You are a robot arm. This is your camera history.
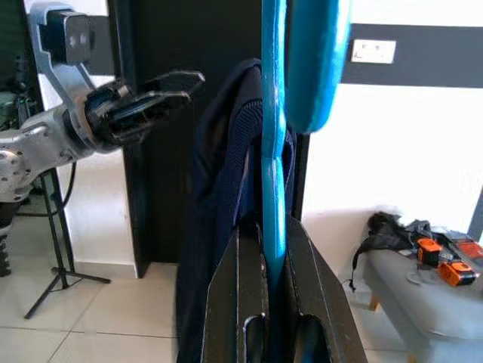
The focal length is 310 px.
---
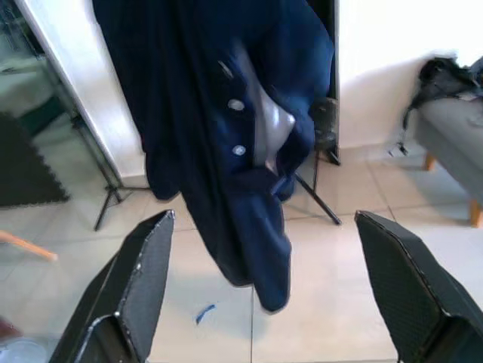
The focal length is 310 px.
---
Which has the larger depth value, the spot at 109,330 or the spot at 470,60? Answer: The spot at 470,60
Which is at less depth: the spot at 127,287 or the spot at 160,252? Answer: The spot at 127,287
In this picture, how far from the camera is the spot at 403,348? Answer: 0.082m
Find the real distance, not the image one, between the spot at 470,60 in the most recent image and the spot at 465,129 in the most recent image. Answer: 0.297m
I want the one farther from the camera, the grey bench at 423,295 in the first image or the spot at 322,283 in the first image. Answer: The grey bench at 423,295 in the first image
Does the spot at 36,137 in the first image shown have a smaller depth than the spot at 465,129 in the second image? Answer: Yes
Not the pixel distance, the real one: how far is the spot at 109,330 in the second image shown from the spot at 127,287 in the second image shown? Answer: 0.009m
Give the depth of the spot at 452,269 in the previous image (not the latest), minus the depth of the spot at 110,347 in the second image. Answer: 0.956m
